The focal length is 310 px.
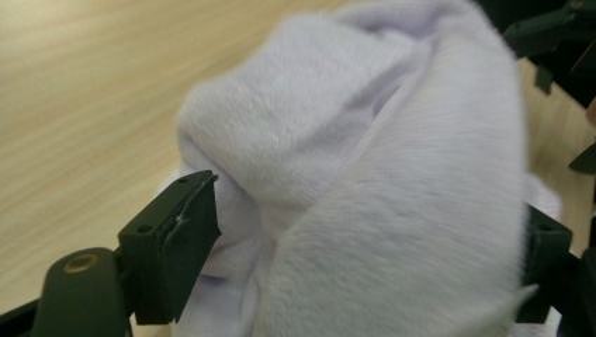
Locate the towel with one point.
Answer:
(366,162)

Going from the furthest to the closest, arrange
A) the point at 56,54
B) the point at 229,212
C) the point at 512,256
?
the point at 56,54
the point at 229,212
the point at 512,256

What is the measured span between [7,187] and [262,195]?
112 millimetres

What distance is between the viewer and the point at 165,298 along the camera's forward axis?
2.66 inches

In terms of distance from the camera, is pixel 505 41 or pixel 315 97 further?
pixel 505 41

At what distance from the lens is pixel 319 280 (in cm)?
6.6

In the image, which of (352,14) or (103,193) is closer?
(103,193)

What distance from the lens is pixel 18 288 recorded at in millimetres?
119

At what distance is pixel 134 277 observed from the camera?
0.215ft

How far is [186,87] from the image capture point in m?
0.184

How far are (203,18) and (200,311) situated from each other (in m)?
0.188

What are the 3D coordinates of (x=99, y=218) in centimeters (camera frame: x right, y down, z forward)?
(-9.1, 2.3, 13.9)

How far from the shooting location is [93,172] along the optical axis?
0.146m

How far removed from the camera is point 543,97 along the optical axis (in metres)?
0.338

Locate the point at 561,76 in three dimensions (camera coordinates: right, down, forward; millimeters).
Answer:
(310, -109, 356)

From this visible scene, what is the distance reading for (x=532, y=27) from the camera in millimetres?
178

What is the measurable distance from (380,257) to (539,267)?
0.122 feet

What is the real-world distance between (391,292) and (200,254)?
0.051 m
